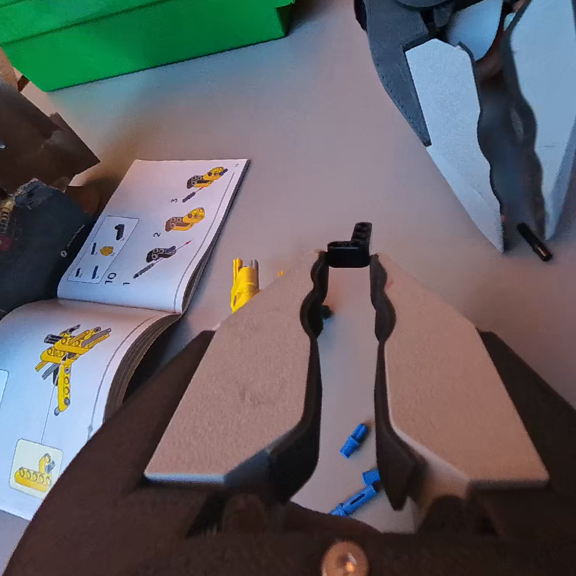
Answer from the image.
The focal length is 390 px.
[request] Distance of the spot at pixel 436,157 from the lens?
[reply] 17.3 centimeters.
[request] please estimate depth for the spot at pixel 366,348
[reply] 19.1 centimeters.
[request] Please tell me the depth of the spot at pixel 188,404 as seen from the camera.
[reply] 8.0 centimeters.
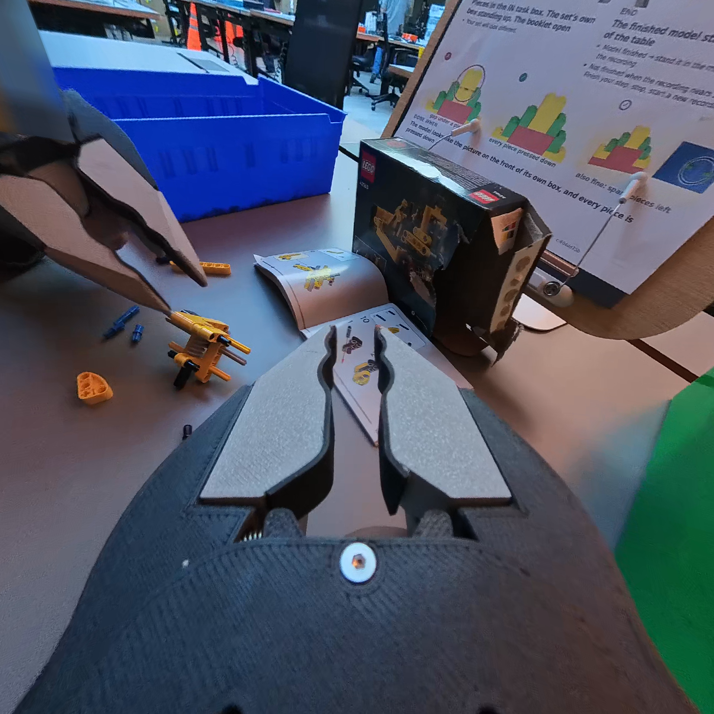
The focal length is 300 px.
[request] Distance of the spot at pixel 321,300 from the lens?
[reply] 27.1 centimeters.
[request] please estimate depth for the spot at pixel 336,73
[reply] 120.9 centimeters.
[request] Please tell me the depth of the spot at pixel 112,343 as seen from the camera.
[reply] 23.0 centimeters.
